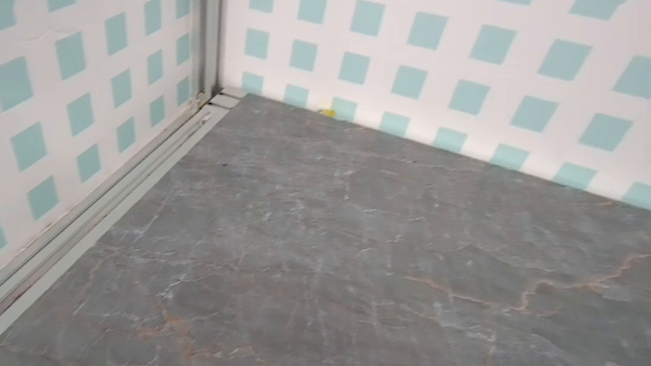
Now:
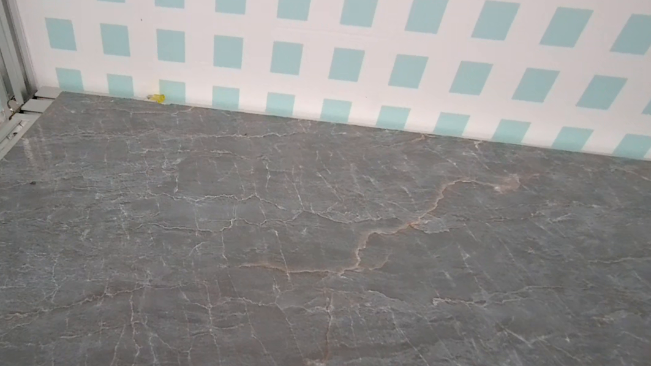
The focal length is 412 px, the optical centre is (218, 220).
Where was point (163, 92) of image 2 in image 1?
[334, 108]
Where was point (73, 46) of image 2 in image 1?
[263, 56]
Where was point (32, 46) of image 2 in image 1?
[228, 50]
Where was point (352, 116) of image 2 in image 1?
[526, 166]
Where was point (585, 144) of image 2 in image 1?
out of view
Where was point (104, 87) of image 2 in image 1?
[281, 94]
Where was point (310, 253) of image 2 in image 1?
[474, 284]
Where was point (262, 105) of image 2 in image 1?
[430, 137]
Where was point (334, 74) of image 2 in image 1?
[516, 121]
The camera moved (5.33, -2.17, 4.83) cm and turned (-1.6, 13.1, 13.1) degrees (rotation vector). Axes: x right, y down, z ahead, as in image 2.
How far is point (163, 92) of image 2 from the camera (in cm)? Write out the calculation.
Match in image 1: (334, 108)
Lens distortion: small, but non-square pixels can throw off triangulation
Estimated depth ≈ 45.9 cm
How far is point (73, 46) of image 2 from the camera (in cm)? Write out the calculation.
Match in image 1: (263, 56)
Lens distortion: small, but non-square pixels can throw off triangulation
Estimated depth ≈ 44.3 cm
